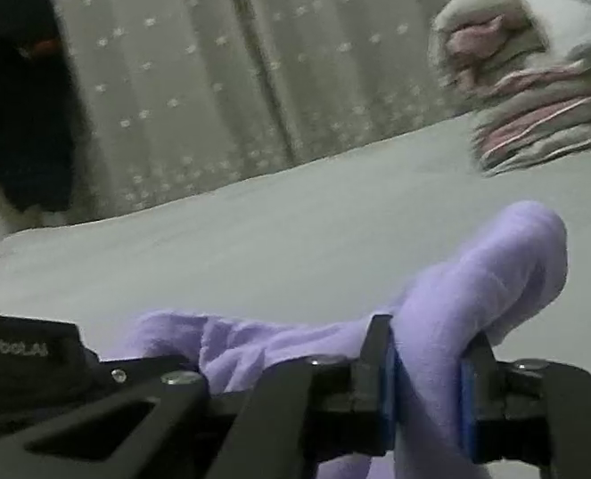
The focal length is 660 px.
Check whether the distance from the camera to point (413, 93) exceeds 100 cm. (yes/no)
Yes
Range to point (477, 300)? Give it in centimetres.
13.2
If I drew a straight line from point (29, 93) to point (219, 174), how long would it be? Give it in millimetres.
841
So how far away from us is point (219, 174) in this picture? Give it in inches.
102.3
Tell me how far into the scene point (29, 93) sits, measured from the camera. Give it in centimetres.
245.4
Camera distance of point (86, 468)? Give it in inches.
2.9
